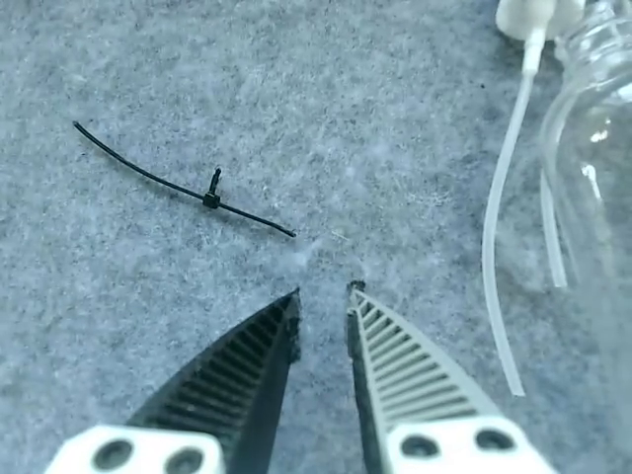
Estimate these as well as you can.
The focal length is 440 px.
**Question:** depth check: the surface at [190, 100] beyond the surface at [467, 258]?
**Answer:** yes

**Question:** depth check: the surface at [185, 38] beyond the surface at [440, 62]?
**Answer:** yes

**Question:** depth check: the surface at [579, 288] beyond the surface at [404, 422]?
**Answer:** yes

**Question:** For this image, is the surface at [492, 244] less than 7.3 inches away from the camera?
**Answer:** yes

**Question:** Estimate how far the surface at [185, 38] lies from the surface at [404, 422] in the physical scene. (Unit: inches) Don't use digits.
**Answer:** six inches

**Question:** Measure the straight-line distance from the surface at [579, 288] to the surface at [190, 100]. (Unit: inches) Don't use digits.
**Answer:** six inches

